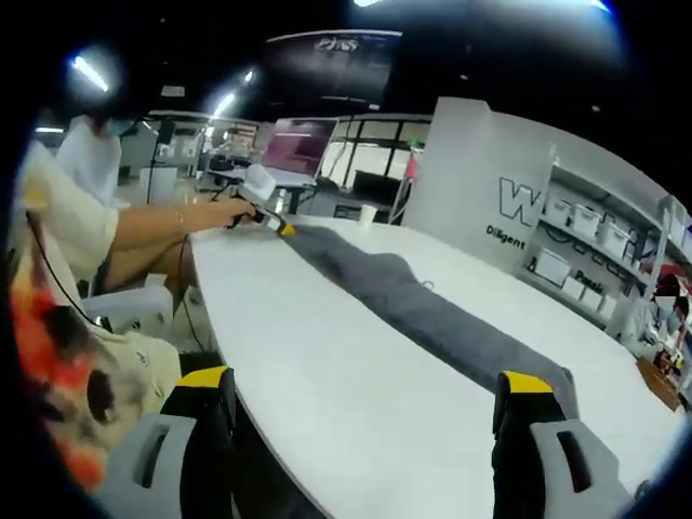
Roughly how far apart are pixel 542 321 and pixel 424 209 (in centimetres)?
262.7

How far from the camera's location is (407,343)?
0.276 metres

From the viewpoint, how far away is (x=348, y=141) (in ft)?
14.622

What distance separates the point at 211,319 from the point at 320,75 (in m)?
0.814

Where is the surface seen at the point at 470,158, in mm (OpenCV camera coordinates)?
(1427, -1380, 2379)

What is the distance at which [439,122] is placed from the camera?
99.16 inches

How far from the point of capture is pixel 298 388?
0.171m

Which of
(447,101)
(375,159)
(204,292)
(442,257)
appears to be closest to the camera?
(204,292)

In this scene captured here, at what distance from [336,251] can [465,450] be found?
1.466ft

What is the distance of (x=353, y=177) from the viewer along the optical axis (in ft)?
14.570

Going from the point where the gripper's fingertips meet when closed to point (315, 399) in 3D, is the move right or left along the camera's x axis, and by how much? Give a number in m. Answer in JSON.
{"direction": "left", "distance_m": 0.046}

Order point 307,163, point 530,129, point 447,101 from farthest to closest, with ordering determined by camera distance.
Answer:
point 447,101 → point 530,129 → point 307,163

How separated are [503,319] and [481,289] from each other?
180mm

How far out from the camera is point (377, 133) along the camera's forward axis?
3914mm

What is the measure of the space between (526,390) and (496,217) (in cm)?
281.6

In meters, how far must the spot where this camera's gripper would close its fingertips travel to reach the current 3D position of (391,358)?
0.125

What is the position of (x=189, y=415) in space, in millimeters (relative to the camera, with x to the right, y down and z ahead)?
(-63, 56, 55)

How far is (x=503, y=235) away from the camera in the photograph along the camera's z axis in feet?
7.449

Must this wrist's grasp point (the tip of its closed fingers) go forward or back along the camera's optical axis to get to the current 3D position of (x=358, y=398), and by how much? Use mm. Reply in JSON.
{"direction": "forward", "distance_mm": 50}

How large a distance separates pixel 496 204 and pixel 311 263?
8.708 ft

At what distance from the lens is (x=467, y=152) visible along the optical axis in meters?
2.384

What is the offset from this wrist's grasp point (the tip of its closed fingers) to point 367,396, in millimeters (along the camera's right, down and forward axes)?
(-2, 59, 55)

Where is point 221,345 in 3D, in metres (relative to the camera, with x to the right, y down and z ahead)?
(-0.131, 0.074, 0.184)

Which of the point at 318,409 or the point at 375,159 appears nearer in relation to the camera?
the point at 318,409

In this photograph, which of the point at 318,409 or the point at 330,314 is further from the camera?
the point at 330,314

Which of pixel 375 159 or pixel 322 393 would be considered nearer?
pixel 322 393

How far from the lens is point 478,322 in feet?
1.195
